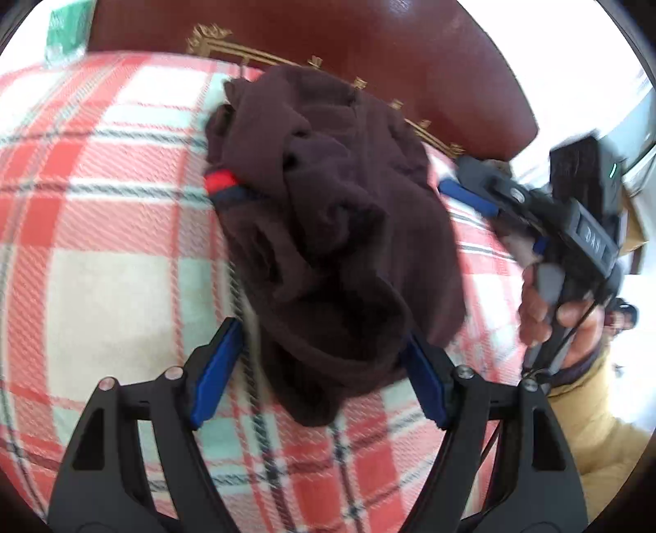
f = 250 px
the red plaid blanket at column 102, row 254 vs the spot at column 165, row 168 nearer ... The red plaid blanket at column 102, row 254.
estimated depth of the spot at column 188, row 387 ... 7 cm.
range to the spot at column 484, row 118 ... 35 cm.
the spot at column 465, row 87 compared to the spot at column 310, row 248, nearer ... The spot at column 310, row 248.
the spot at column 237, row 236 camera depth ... 11 cm.
